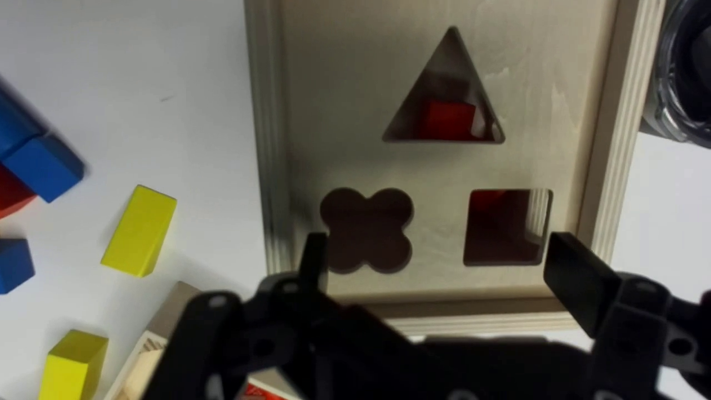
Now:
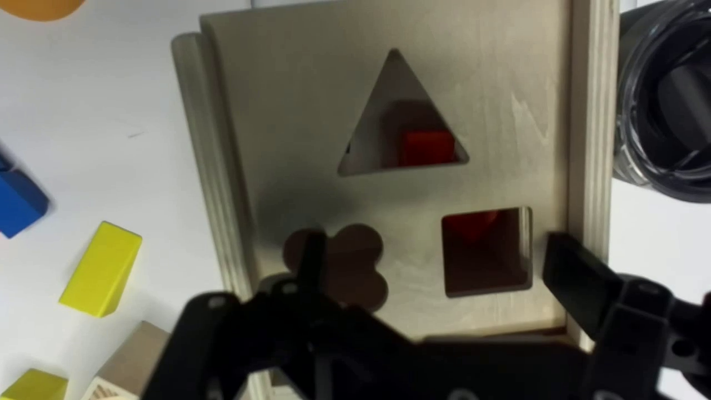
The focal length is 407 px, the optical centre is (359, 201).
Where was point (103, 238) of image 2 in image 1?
[139, 201]
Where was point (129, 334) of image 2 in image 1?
[166, 294]
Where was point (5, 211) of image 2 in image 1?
[44, 176]
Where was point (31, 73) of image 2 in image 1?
[62, 36]
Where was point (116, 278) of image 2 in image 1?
[155, 239]
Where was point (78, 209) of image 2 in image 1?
[114, 173]
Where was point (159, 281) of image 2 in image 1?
[194, 242]
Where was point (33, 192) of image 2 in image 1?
[69, 157]
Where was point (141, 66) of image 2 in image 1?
[172, 27]
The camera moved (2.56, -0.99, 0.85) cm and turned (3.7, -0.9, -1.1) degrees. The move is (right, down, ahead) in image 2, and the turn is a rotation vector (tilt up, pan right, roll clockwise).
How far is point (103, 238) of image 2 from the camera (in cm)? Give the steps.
Same point in image 1: (139, 201)
Lens distortion: small
Without the rotation = (139, 201) rotated by (-3.7, 0.9, 1.1) degrees = (147, 223)
Shift in x = 147 − 103 = 44 px
Pixels from centre = 147 − 359 = -212 px
Depth = (focal length × move right − pixels from centre × move ahead) / shift = (407 × 2.56 − (-212) × 0.85) / 44 = (1041.92 − (-180.2)) / 44 = 1222.12 / 44 = 27.8 cm
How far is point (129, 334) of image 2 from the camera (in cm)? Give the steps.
Same point in image 1: (166, 294)
Lens distortion: small
Without the rotation = (166, 294) rotated by (-3.7, 0.9, 1.1) degrees = (169, 318)
Shift in x = 169 − 129 = 40 px
Pixels from centre = 169 − 359 = -190 px
Depth = (focal length × move right − pixels from centre × move ahead) / shift = (407 × 2.56 − (-190) × 0.85) / 40 = (1041.92 − (-161.5)) / 40 = 1203.42 / 40 = 30.1 cm
